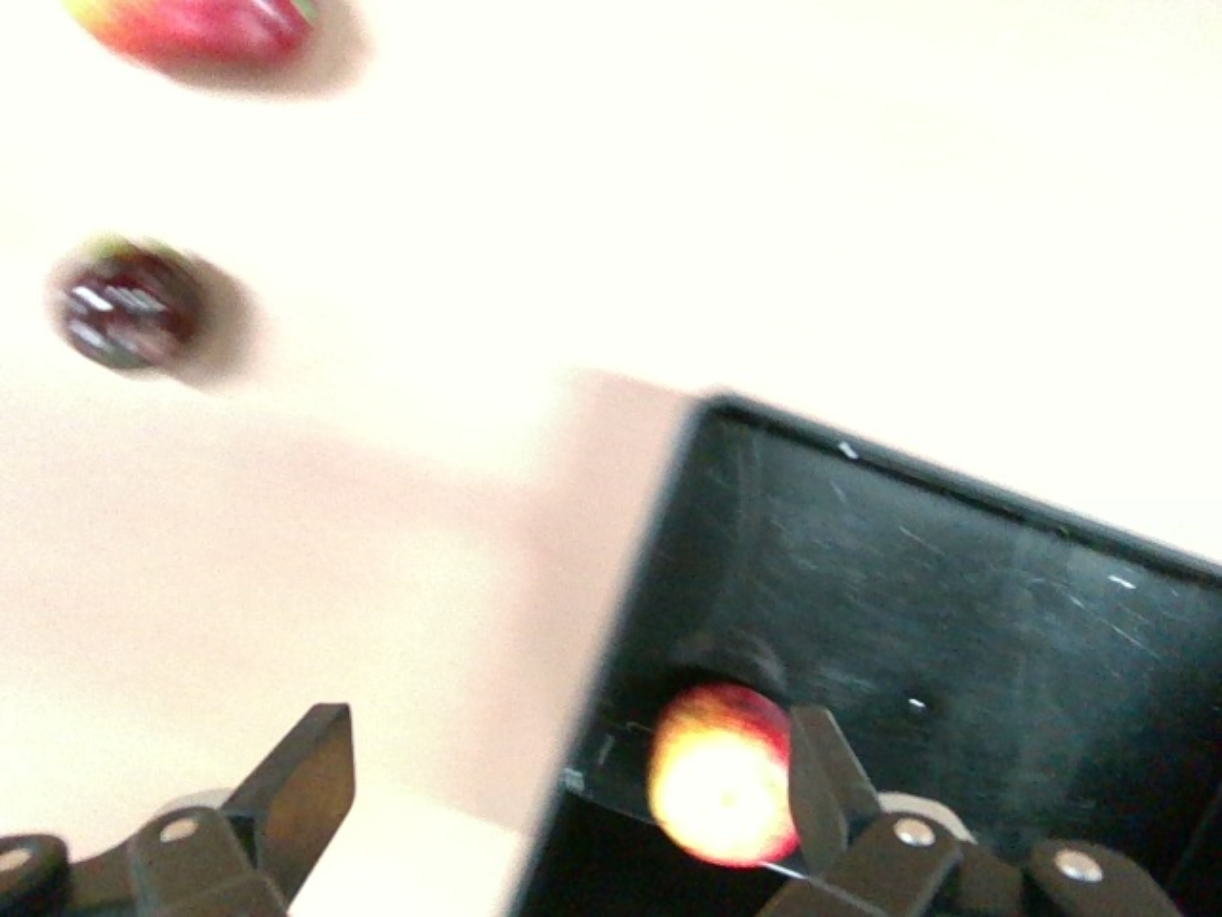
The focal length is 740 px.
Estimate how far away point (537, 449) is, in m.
0.368
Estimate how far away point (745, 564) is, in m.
0.363
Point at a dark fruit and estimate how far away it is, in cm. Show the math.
Pixel: (128, 308)
Opposite edges: (87, 355), (178, 263)
Apparent span = √((178 - 87)² + (355 - 263)²) = 129 px
Physical span ≈ 5.8 cm
Distance = focal length · physical span / apparent span = 740 · 5.8 / 129 = 33.3 cm
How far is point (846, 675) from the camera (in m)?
0.366
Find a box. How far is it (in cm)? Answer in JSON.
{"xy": [953, 574], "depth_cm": 35.4}
